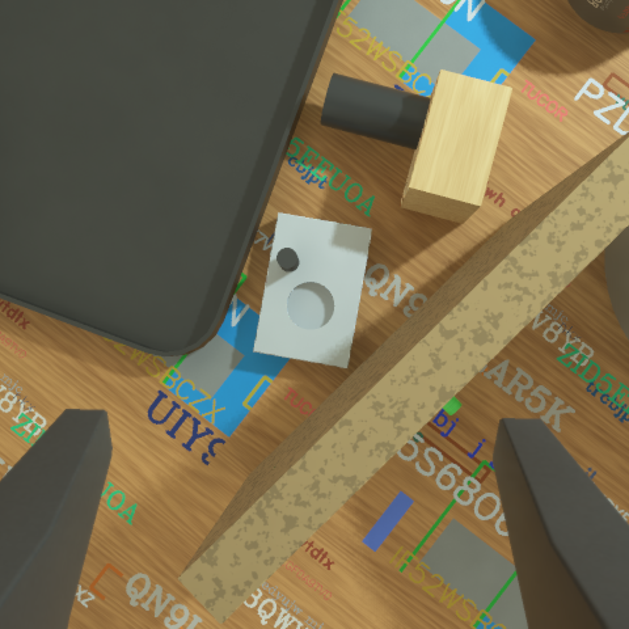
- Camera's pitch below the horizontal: 87 deg
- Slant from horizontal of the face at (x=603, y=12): 84 deg
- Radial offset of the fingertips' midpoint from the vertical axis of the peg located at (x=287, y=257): 67 millimeters
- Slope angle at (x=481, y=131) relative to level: 0 deg
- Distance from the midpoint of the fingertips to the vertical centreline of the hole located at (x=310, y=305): 39 millimeters
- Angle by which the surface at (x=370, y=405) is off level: 0 deg
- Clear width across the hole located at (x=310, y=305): 28 millimeters
